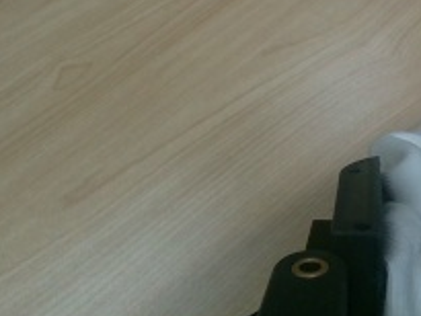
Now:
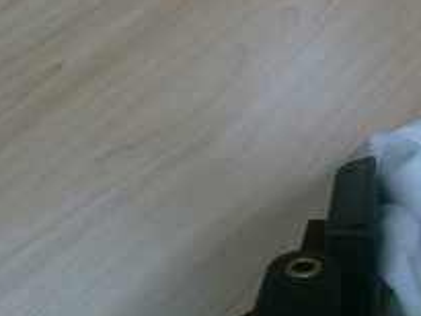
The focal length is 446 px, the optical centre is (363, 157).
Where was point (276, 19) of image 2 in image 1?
out of view
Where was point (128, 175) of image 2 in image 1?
[291, 66]
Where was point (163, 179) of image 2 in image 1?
[322, 72]
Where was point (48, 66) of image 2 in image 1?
out of view
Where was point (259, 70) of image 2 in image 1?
out of view
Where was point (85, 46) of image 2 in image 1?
out of view
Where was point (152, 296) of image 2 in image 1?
[318, 169]
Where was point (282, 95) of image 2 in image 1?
out of view
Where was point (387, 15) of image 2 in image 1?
out of view
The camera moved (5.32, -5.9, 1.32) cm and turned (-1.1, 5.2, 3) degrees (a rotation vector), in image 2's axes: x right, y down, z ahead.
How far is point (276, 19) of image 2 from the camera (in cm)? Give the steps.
Match in image 1: out of view, so can't triangulate
Estimated depth ≈ 26.7 cm
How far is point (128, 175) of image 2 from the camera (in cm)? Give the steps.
Match in image 1: (291, 66)
Lens distortion: small
Corrected for the turn = (291, 66) rotated by (1.1, -5.2, -3) degrees = (243, 60)
Parallax in x = 243 − 128 = 115 px
Pixels from centre = 243 − 363 = -120 px
Depth = (focal length × move right − pixels from centre × move ahead) ÷ parallax = (446 × 5.32 − (-120) × 1.32) ÷ 115 = (2372.72 − (-158.4)) ÷ 115 = 2531.12 ÷ 115 = 22.0 cm
